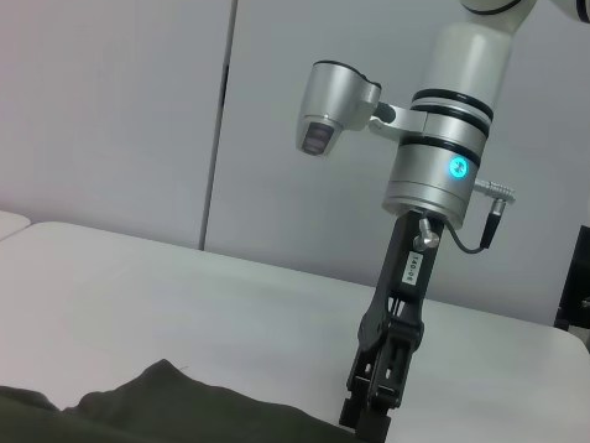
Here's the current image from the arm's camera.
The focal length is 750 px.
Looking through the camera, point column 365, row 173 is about 31.2 inches away.
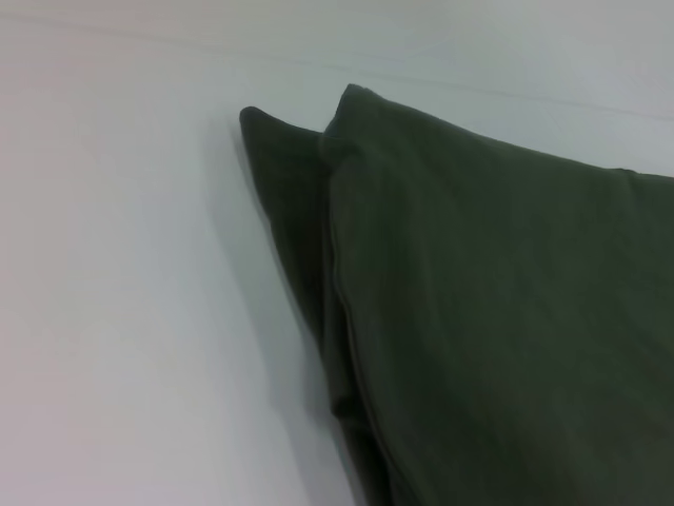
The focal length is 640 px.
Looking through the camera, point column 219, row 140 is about 11.7 inches away.
